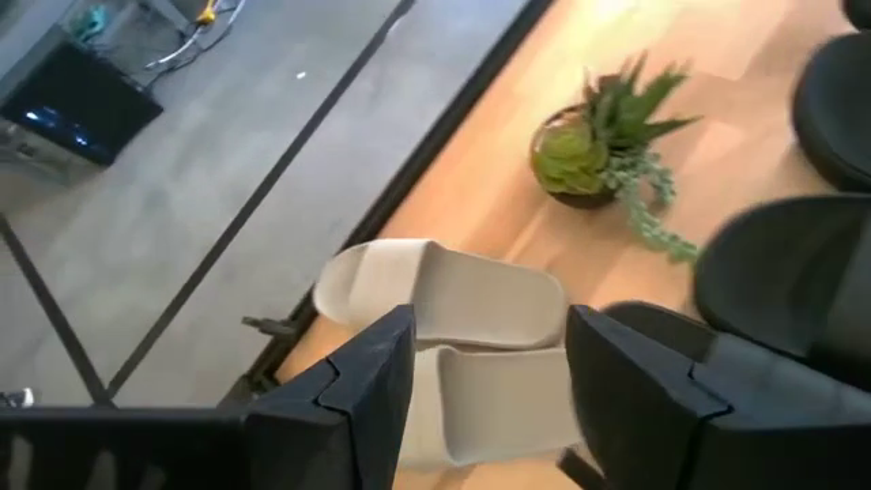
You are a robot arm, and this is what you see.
(1) To slide the black slide located at (833, 94) away from the light grey-white slide located at (491, 304), which way do I push it, left or right, from the camera's view?
Solution: right
(2) Reading the objects left to right like words in a sentence, does the black slide located at (833, 94) come after or before the light grey-white slide located at (491, 304)?
Solution: after
(3) If you convert top-origin pixel y to y-up coordinates using y' = height - y, which has the smaller y', the light grey-white slide located at (491, 304) or the black slide located at (833, 94)?
Solution: the light grey-white slide
